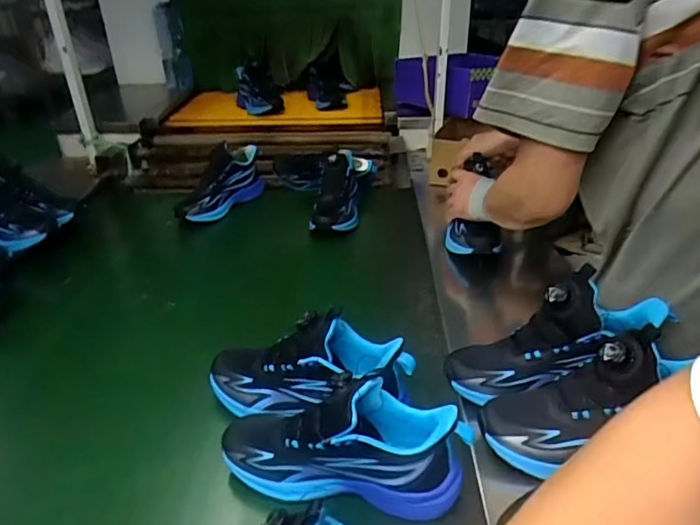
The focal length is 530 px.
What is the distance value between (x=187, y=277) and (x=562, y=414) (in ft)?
2.85

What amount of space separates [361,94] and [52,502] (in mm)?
1359

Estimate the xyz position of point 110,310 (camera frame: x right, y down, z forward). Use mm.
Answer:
(-508, 102, 1116)

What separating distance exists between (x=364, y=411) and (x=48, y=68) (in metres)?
1.80

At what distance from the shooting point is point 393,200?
48.79 inches

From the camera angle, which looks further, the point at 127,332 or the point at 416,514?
the point at 127,332

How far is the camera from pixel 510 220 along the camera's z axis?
27.17 inches

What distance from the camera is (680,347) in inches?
24.70

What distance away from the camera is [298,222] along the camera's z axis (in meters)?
1.19

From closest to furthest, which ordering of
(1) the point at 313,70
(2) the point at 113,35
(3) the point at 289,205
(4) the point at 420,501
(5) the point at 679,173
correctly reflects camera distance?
1. (4) the point at 420,501
2. (5) the point at 679,173
3. (3) the point at 289,205
4. (1) the point at 313,70
5. (2) the point at 113,35

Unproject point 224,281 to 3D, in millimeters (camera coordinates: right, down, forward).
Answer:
(-270, 41, 1136)

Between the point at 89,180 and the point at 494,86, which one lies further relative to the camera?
the point at 89,180

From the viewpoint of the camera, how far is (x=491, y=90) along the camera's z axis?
1.963 ft

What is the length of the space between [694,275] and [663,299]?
42 mm

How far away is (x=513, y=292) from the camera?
115.7cm

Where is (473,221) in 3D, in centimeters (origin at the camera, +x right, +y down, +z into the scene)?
(21.2, -7.1, 90.8)

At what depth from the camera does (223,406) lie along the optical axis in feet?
2.12

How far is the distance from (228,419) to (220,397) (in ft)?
0.10

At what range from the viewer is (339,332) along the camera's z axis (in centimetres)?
63.7

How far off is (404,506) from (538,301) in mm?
807

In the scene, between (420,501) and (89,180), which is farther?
(89,180)

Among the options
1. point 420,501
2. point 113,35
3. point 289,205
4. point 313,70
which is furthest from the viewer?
point 113,35

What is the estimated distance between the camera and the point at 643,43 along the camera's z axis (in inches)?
21.05
